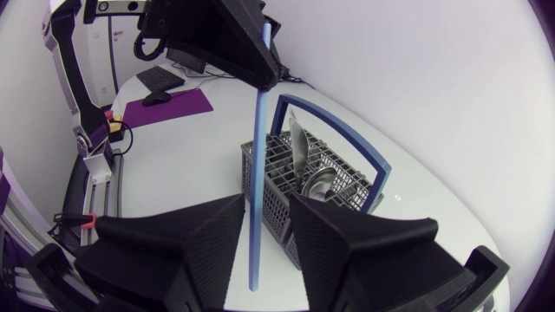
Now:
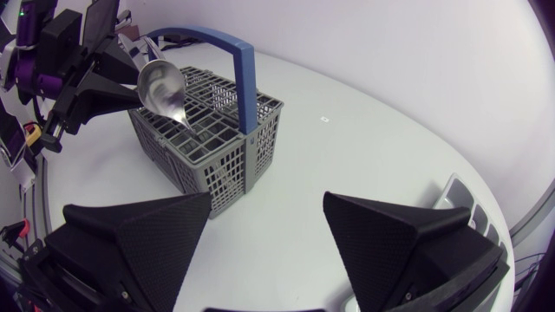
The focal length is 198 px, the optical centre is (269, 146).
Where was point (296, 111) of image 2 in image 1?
hidden
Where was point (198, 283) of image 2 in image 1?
out of view
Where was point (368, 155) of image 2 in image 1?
hidden
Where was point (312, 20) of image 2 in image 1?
[402, 93]
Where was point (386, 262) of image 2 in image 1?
on the gripper
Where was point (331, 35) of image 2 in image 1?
[416, 111]
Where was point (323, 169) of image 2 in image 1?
hidden
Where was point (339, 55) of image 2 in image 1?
[419, 133]
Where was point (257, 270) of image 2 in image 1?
out of view
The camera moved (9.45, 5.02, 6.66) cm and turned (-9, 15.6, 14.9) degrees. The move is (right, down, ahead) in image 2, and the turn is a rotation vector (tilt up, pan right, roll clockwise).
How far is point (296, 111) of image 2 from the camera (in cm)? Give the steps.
Same point in image 1: hidden, so can't triangulate
Depth by eye ≈ 46.5 cm
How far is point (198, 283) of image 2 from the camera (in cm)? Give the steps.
Same point in image 1: out of view, so can't triangulate
Depth by eye ≈ 18.3 cm
